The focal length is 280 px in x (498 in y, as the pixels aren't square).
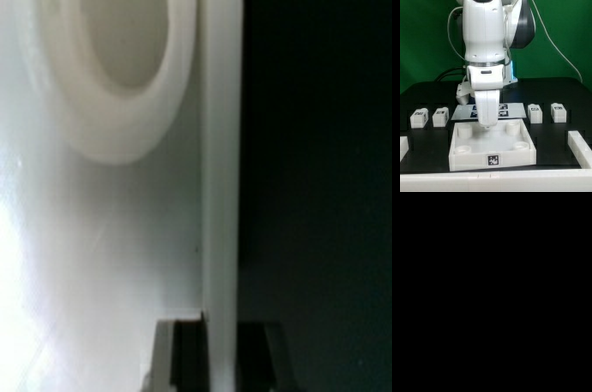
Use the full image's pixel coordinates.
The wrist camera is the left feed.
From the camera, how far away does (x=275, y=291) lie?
11.6 centimetres

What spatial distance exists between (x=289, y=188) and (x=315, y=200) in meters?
0.01

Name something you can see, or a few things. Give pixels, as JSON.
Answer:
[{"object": "round socket", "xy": [132, 70]}]

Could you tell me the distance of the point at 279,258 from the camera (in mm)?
113

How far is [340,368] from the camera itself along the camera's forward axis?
4.88 inches

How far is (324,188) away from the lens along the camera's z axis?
109mm

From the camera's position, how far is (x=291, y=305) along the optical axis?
0.12 m

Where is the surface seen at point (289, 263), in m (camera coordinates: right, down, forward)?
(0.037, 0.016, 0.114)

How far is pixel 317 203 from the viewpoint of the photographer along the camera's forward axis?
11.0 centimetres

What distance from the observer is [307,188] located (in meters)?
0.11

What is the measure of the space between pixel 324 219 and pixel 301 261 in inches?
0.52

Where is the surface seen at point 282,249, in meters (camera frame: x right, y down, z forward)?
(0.034, 0.013, 0.113)

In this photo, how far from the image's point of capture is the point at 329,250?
11.4 centimetres
